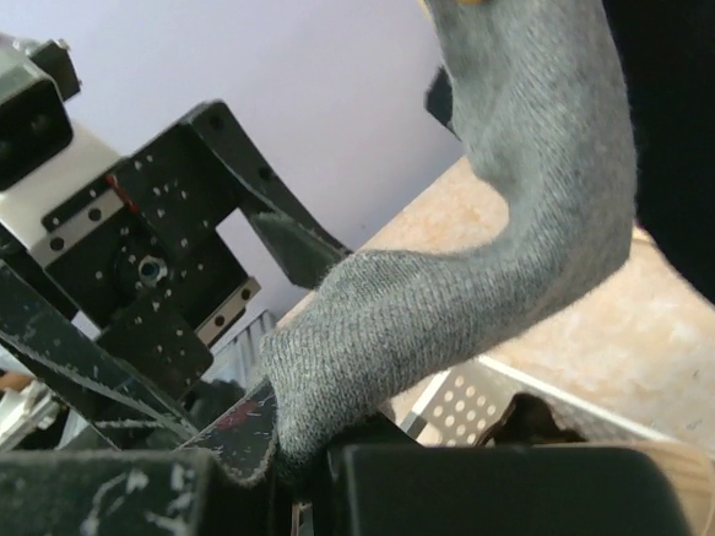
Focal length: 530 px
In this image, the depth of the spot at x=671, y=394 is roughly 39.3 centimeters.
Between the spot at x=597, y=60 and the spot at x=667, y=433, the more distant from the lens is the spot at x=667, y=433.
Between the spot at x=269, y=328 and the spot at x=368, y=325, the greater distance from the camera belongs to the spot at x=269, y=328.
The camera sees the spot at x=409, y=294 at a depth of 9.7 centimeters.
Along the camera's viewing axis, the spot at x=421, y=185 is 85.3 centimeters out.
